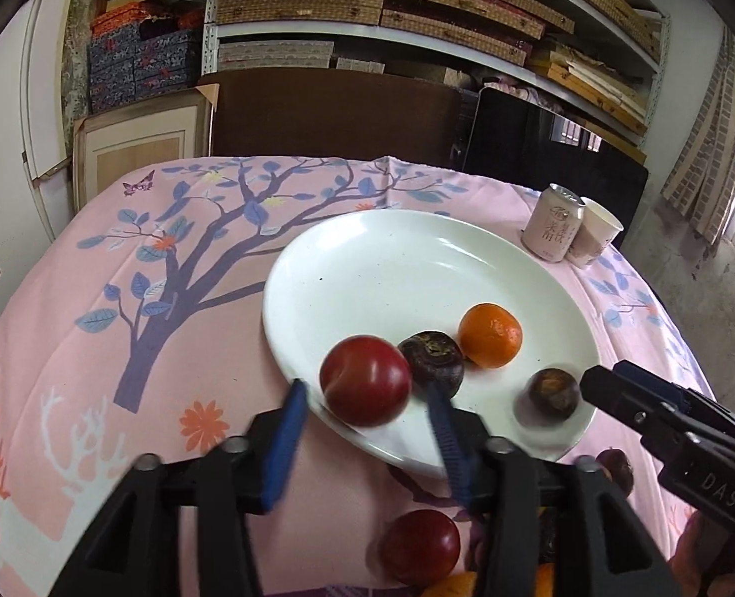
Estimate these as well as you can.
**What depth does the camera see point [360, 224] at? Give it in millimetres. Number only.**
282

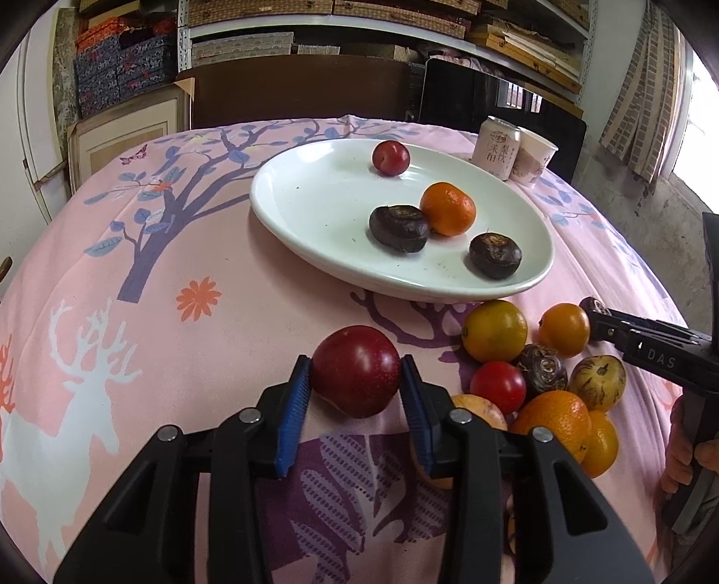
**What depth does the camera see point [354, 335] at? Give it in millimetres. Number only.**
113

